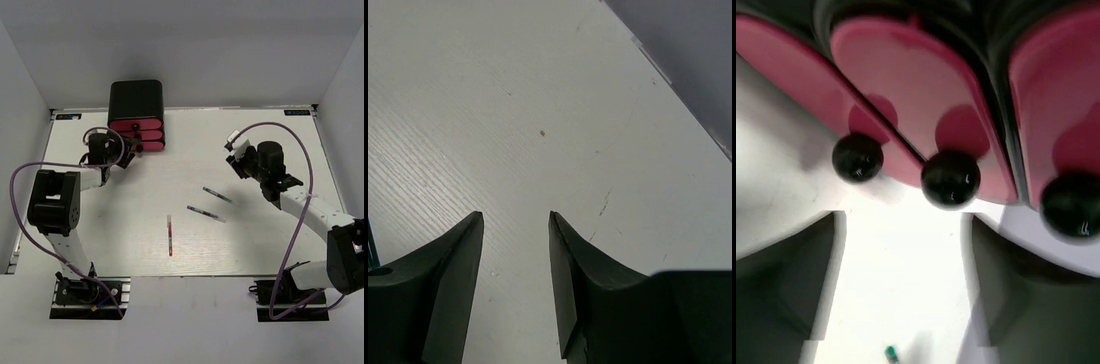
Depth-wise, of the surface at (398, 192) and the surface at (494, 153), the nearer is the surface at (398, 192).
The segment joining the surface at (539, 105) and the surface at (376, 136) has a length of 17.2 centimeters.
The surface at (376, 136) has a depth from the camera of 25.1 centimeters.
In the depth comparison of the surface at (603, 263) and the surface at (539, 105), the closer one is the surface at (603, 263).
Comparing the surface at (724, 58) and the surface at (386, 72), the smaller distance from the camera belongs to the surface at (386, 72).
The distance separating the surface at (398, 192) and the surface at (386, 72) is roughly 11.4 centimeters.
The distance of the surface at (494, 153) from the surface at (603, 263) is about 23.2 centimeters.
